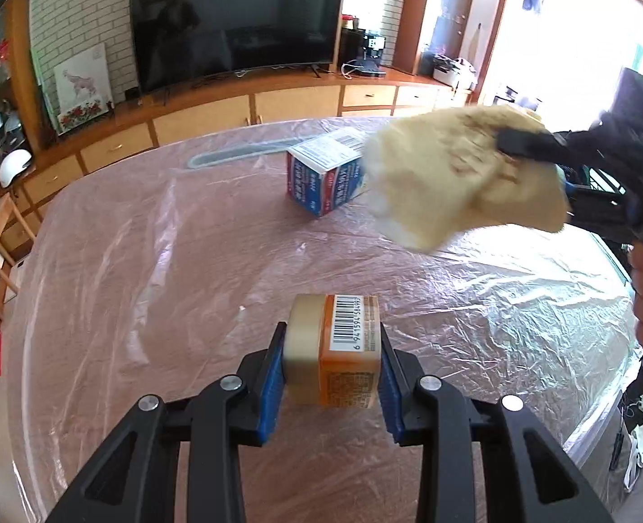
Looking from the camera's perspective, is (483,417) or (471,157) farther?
(471,157)

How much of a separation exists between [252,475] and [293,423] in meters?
0.04

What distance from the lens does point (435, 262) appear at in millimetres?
202

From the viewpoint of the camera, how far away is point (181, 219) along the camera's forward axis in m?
0.21

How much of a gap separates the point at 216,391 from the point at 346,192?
19.0 centimetres

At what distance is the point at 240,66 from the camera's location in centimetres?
131.1

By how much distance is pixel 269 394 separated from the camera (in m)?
0.08

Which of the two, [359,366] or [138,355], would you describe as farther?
[138,355]

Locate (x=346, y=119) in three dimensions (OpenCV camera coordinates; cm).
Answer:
(3.4, -19.8, 35.3)

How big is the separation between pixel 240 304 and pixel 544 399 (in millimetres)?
225

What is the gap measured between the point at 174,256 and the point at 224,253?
40mm

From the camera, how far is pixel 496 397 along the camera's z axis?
136 millimetres

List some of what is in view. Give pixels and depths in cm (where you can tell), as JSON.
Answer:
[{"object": "dark television", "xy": [237, 21]}, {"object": "small jar", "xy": [334, 351], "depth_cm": 9.6}, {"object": "crumpled yellow paper bag", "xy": [457, 183], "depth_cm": 12.8}]

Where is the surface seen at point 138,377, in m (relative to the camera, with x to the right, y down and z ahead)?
(-0.109, 0.067, 0.128)

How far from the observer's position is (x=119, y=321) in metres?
0.15

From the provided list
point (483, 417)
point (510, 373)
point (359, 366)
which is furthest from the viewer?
point (510, 373)

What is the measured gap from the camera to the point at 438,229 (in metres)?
0.14

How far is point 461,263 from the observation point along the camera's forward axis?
0.669 ft
